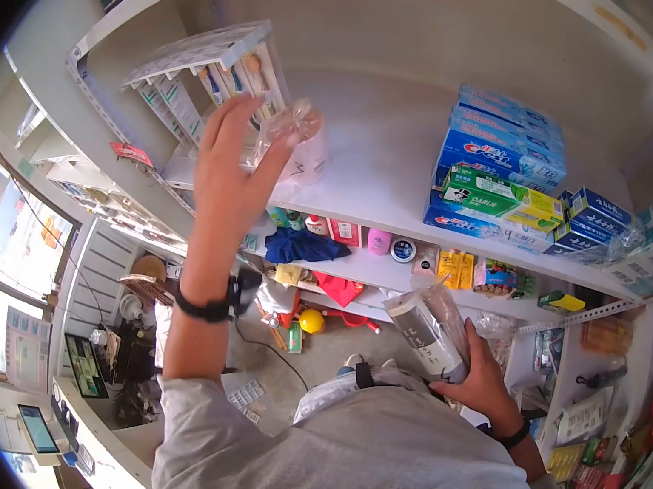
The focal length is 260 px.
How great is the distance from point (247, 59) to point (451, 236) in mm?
418

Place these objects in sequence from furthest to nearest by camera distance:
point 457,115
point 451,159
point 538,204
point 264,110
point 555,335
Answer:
point 555,335 → point 264,110 → point 451,159 → point 457,115 → point 538,204

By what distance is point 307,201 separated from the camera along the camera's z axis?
16.96 inches

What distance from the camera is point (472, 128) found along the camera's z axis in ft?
0.957

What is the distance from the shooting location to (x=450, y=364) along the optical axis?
0.353 m

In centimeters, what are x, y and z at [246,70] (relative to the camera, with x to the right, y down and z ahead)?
(-12.9, -26.8, 32.7)

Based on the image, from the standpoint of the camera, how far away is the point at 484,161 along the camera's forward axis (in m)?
0.316

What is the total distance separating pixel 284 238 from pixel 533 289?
0.796 metres

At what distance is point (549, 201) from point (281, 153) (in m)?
0.356

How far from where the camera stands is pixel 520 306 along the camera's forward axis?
2.655 ft

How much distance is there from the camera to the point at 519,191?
27.9 cm

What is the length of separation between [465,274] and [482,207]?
0.446 metres

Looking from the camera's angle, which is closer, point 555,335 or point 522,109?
point 522,109

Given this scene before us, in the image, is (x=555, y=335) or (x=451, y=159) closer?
(x=451, y=159)

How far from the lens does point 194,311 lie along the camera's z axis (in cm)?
27.2

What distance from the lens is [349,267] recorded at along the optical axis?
746 millimetres

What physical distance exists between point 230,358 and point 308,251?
1.510m

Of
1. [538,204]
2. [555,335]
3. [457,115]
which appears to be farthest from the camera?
[555,335]

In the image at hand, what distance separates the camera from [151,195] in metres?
1.324

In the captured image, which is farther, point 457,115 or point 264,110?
point 264,110

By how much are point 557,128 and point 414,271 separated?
540 millimetres

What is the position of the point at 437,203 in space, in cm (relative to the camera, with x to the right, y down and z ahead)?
(15.1, -5.8, 33.5)

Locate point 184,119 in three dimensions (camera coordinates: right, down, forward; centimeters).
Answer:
(-26.7, -23.1, 39.6)
